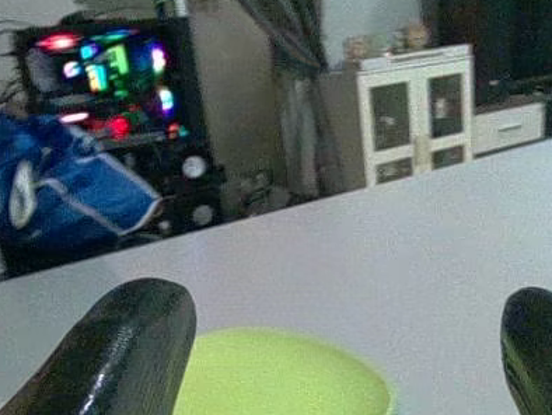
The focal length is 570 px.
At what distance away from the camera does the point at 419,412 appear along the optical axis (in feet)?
1.24

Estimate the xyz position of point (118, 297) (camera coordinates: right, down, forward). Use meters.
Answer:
(-0.024, 0.014, 0.087)

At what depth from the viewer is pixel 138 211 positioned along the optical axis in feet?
3.33

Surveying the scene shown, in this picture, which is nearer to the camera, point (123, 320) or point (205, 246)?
point (123, 320)

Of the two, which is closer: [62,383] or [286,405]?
[62,383]

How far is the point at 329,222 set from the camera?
87.3cm

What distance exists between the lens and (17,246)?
3.011 feet

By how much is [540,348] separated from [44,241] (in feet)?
3.11

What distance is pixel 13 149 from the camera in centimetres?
93.2

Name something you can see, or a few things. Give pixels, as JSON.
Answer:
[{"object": "green plate", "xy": [262, 414]}, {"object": "white table", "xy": [521, 253]}]

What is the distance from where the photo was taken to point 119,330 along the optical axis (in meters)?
0.08

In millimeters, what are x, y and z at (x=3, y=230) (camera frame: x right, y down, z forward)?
(-422, 37, 896)

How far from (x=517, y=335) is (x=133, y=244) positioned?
3.177 feet

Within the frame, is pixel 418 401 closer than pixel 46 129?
Yes

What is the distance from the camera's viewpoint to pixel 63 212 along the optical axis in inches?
37.15

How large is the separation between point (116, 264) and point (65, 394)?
2.574 ft

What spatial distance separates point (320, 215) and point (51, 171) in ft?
1.48

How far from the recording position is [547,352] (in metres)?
0.08
